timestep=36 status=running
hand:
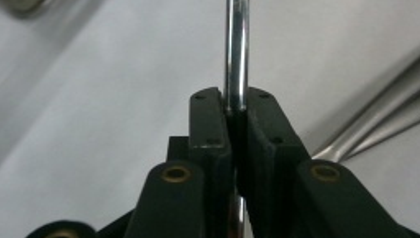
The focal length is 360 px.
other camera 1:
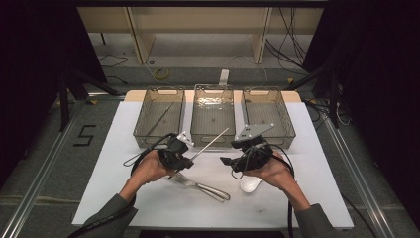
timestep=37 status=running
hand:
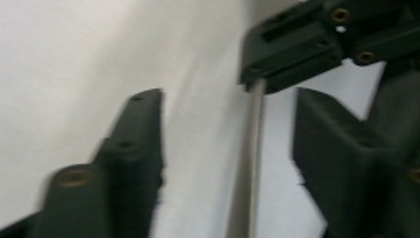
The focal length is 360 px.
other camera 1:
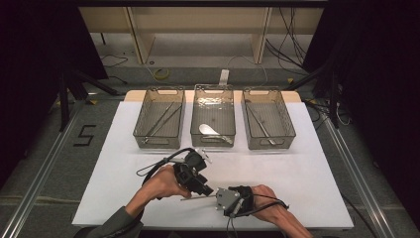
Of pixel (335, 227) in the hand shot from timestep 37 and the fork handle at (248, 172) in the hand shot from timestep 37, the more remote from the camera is the fork handle at (248, 172) in the hand shot from timestep 37.
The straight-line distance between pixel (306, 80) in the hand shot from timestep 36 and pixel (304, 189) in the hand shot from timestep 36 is 0.117 m.
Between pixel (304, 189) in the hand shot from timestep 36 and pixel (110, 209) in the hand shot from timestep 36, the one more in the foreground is pixel (304, 189) in the hand shot from timestep 36.
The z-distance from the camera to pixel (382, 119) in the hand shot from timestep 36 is 0.174 m.
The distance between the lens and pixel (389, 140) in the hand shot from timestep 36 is 0.176 m.
